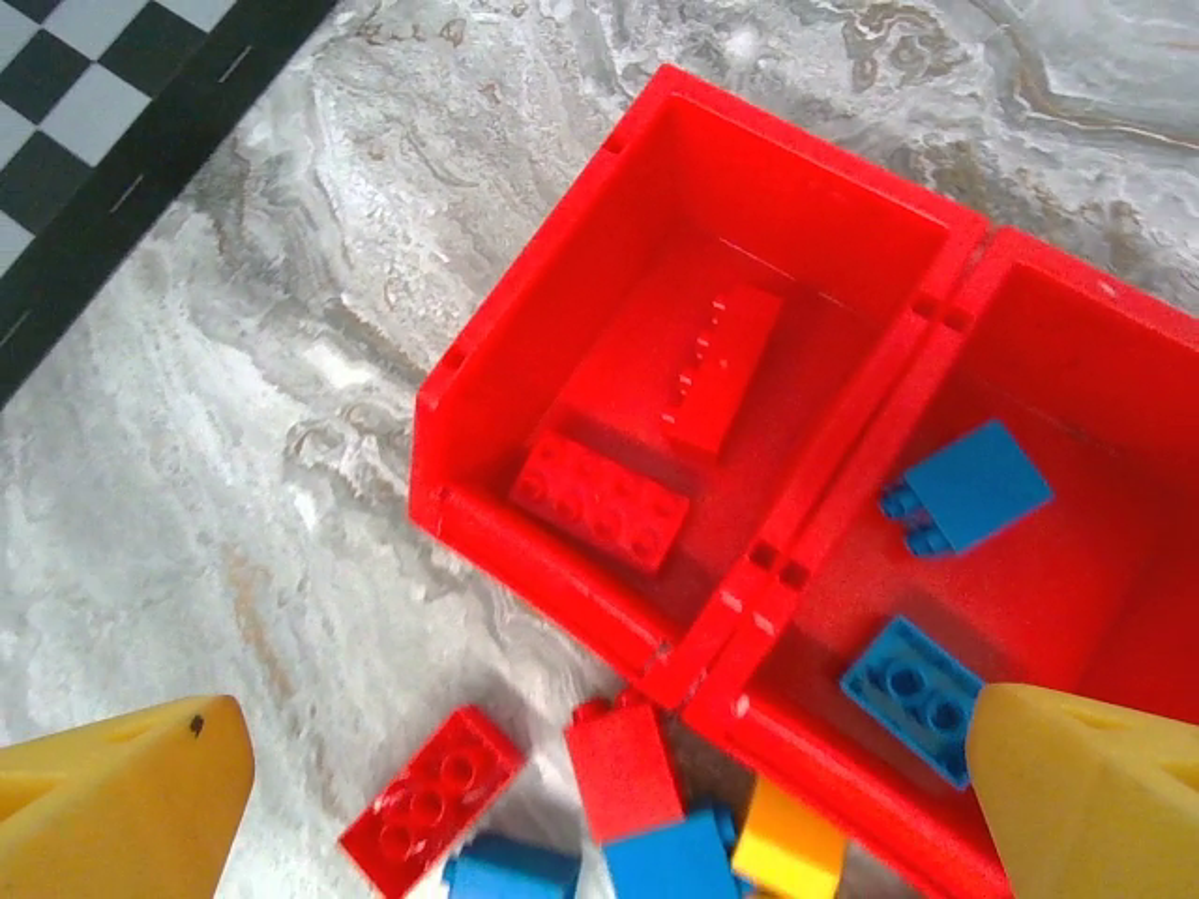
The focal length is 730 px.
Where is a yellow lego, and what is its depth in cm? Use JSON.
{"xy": [789, 851], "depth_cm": 22.9}
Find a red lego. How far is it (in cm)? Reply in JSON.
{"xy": [469, 759], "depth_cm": 26.1}
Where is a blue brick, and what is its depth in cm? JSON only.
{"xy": [909, 684], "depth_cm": 24.4}
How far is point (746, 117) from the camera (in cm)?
23.7
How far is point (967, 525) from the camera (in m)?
0.240
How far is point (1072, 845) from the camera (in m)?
0.075
